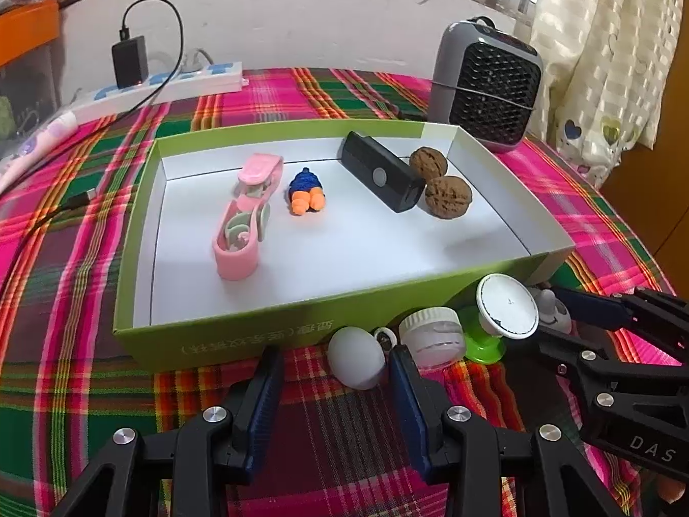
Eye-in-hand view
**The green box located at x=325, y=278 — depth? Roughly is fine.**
16 cm

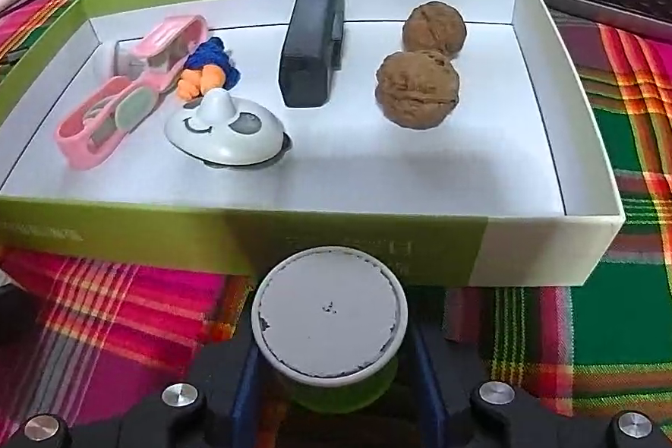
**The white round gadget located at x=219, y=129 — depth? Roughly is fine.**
15 cm

